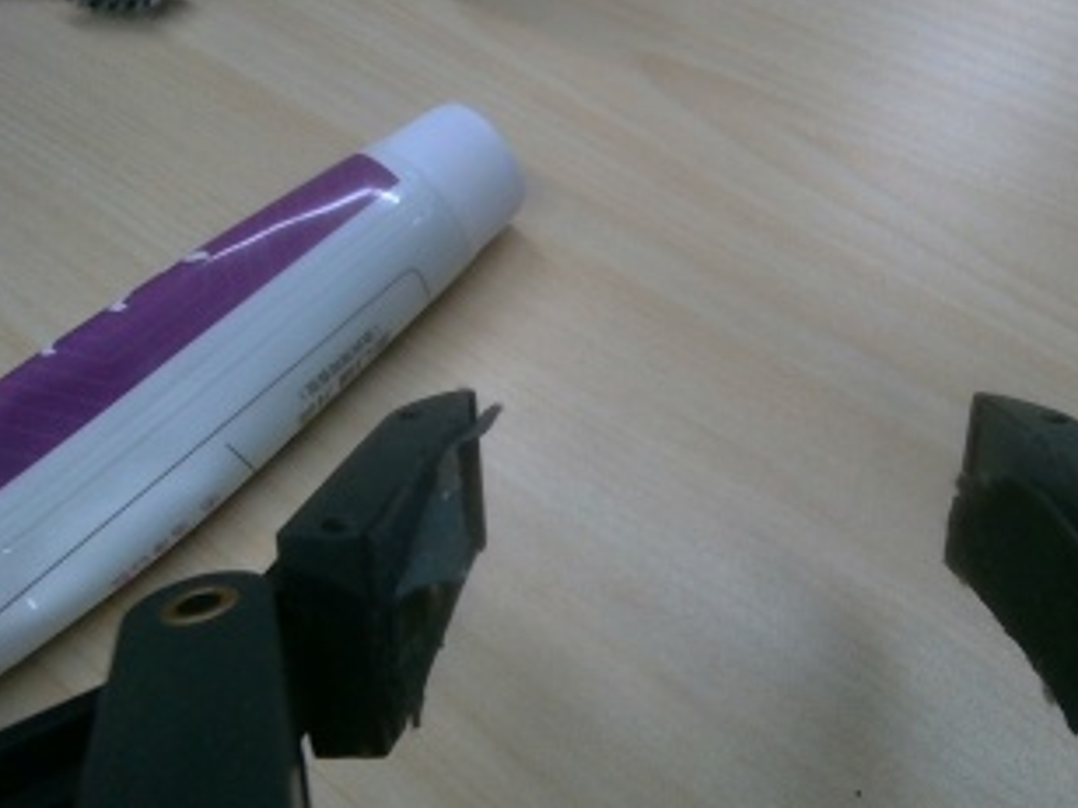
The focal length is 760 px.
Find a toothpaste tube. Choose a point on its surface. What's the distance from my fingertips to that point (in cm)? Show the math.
Where the fingertips would meet: pixel (709, 432), depth ≈ 11.2 cm
Toothpaste tube: pixel (103, 449), depth ≈ 11.8 cm
Forward = object depth - fingertip depth = 11.8 - 11.2 = 0.6 cm
Right of the fingertips ≈ -9.4 cm
Down from the fingertips ≈ 0.3 cm
Straight-line distance = √(forward² + right² + down²) = √(0.6² + (-9.4)² + 0.3²) = 9.4 cm
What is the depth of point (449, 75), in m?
0.20
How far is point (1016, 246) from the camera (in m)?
0.18
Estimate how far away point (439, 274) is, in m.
0.15
